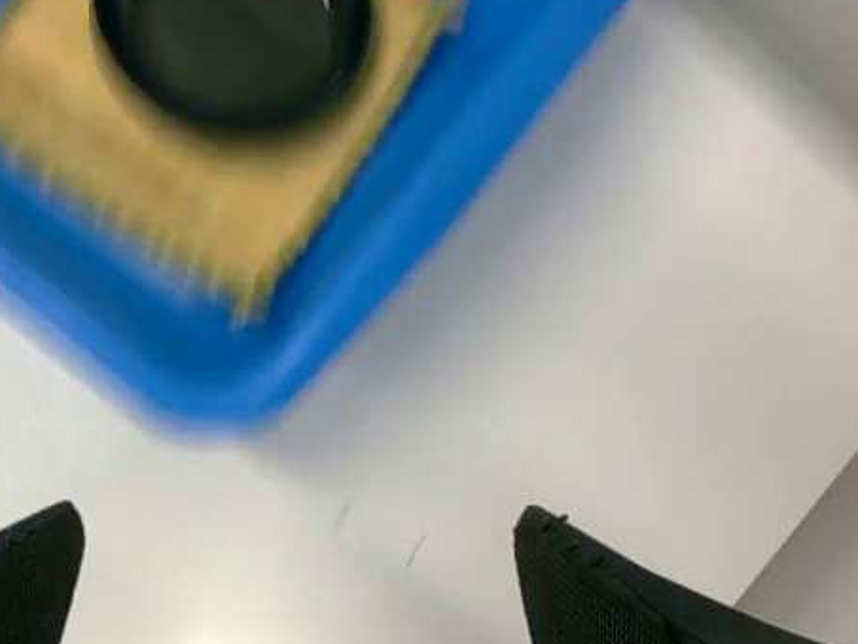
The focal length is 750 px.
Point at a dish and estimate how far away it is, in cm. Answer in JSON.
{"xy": [233, 33], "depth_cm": 39.7}
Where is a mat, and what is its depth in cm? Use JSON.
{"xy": [177, 184], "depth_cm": 41.3}
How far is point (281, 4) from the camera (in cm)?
39.5
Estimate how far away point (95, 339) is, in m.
0.291
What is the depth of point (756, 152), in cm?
44.2
